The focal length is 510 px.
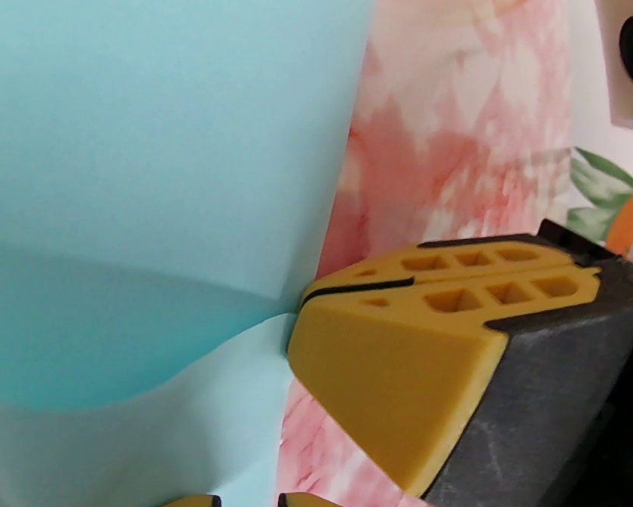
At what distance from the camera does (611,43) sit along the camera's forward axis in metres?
0.10

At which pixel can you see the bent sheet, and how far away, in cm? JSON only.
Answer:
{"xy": [80, 136], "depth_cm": 6.0}

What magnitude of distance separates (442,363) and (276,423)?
4.5 cm

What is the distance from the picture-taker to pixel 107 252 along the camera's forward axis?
0.217 ft

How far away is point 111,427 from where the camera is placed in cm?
7.1

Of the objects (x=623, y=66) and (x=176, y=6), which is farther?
(x=623, y=66)

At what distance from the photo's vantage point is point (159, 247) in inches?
2.91

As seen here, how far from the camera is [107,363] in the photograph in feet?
0.23

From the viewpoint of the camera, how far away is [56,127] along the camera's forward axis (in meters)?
0.06

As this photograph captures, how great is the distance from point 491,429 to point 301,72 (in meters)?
0.07

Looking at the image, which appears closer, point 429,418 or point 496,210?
point 429,418

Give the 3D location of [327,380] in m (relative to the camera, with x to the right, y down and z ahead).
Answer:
(0.002, 0.024, 0.093)

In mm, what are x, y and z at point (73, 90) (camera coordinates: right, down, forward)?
(-31, -21, 58)

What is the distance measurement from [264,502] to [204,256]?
0.07 meters

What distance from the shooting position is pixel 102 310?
0.07 meters

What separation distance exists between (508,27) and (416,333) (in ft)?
0.68

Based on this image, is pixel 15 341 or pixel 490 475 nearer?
pixel 15 341

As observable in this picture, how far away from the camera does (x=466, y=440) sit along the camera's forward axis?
0.08m
